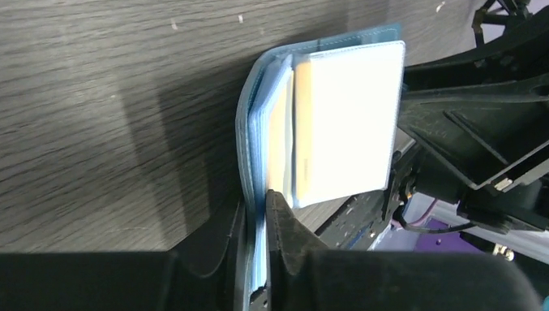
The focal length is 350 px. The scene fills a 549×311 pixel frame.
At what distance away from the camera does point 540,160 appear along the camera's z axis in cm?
21.0

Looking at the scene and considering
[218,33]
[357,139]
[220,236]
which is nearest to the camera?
[220,236]

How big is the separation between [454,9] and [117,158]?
44.2cm

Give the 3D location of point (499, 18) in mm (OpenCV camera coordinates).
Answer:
(295, -181, 468)

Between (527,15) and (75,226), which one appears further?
(527,15)

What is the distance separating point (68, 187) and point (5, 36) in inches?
1.84

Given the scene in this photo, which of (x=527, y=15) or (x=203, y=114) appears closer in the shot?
(x=203, y=114)

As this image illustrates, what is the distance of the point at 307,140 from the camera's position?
0.173m

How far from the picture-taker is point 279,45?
0.172m

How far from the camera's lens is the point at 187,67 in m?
0.131

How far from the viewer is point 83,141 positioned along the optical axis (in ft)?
0.351

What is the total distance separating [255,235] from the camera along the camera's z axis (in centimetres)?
13.5

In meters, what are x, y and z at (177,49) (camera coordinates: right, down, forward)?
(-0.035, -0.038, 0.125)

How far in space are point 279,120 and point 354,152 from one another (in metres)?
0.056

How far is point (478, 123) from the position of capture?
20.9cm

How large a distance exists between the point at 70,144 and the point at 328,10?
154 millimetres

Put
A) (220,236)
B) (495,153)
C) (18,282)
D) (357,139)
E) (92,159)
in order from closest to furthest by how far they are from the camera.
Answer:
(18,282) → (220,236) → (92,159) → (357,139) → (495,153)

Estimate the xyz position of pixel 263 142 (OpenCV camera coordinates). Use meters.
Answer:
(-0.004, -0.005, 0.126)

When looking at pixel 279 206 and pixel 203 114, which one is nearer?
pixel 279 206

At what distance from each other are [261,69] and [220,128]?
0.032 meters

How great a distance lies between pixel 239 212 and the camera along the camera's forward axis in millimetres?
114

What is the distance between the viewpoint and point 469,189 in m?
0.429

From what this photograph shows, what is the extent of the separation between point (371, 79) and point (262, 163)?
72 mm
